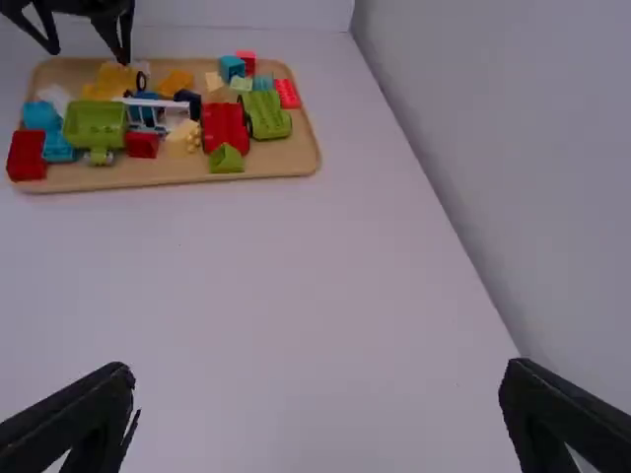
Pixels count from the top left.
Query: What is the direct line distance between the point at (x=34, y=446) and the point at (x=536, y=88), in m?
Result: 0.477 metres
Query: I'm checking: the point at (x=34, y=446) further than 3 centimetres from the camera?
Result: Yes
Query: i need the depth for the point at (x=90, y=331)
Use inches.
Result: 14.3 inches
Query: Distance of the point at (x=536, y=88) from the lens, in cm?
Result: 40.0 centimetres
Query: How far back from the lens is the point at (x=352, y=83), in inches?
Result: 26.9 inches
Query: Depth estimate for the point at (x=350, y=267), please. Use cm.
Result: 45.4 centimetres
